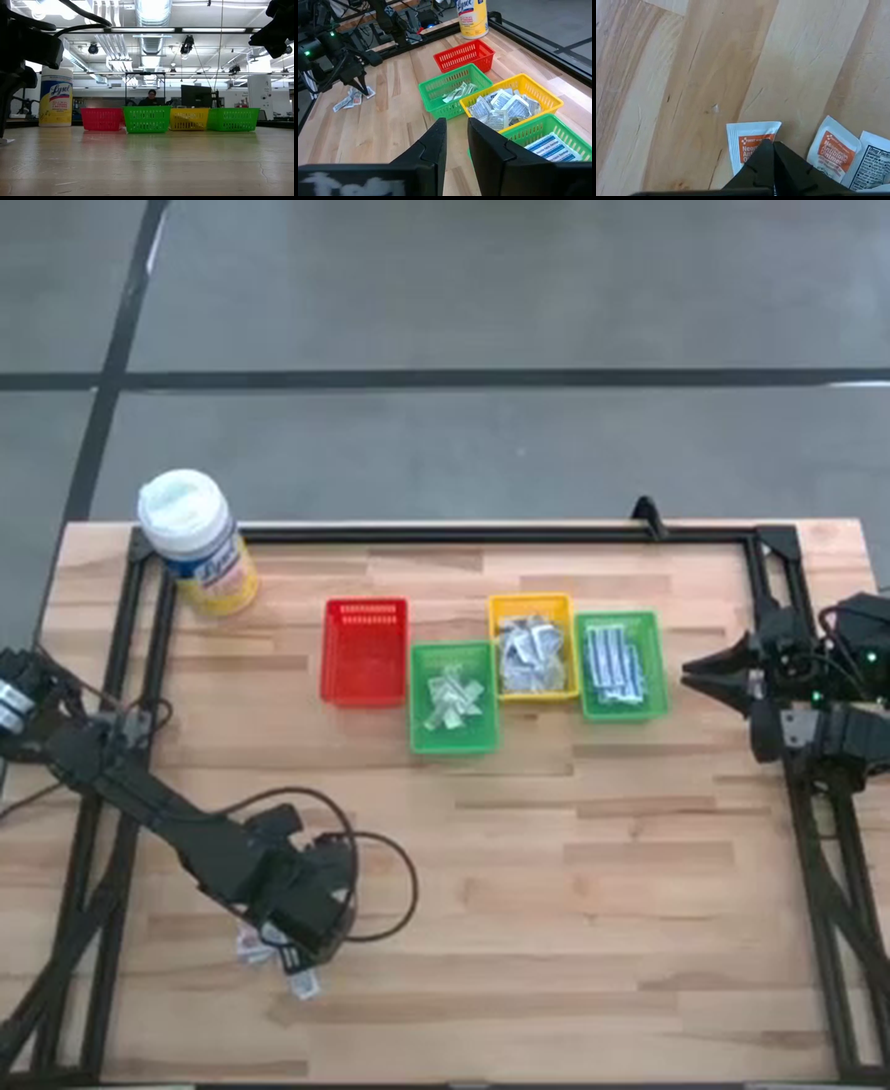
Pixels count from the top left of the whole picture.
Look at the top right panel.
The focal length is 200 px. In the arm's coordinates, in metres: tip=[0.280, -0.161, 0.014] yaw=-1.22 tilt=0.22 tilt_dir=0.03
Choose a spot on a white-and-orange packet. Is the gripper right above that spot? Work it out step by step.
White-and-orange packet: at (745, 137)
Spot straight below the gripper: (772, 145)
Error right in the image ≈ -0.015 m
Error up in the image ≈ 0.005 m
Image right, in the arm's axes = (cos(yaw), sin(yaw)) = (cos(-1.22), sin(-1.22)) = (0.344, -0.939)
Image up, in the arm's axes = (-sin(yaw), cos(yaw)) = (0.939, 0.344)
Move = error right * image right + error up * image up = -0.015 * (0.344, -0.939) + 0.005 * (0.939, 0.344) = (0.000, 0.016) m
Goal = tip + move = (0.280, -0.161) + (0.000, 0.016) = (0.280, -0.145) m
Distance to move = sqrt(0.000^2 + 0.016^2) = 0.016 m
Lined up (within 0.02 m)? 0.016 < 0.02, so yes
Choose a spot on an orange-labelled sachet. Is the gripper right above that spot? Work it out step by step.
Orange-labelled sachet: at (833, 150)
Spot straight below the gripper: (772, 145)
Error right in the image ≈ 0.033 m
Error up in the image ≈ -0.002 m
Image right, in the arm's axes = (cos(yaw), sin(yaw)) = (cos(-1.22), sin(-1.22)) = (0.344, -0.939)
Image up, in the arm's axes = (-sin(yaw), cos(yaw)) = (0.939, 0.344)
Move = error right * image right + error up * image up = 0.033 * (0.344, -0.939) + (-0.002) * (0.939, 0.344) = (0.009, -0.032) m
Goal = tip + move = (0.280, -0.161) + (0.009, -0.032) = (0.289, -0.193) m
Distance to move = sqrt(0.009^2 + (-0.032)^2) = 0.033 m
Lined up (within 0.02 m)? 0.033 >= 0.02, so no
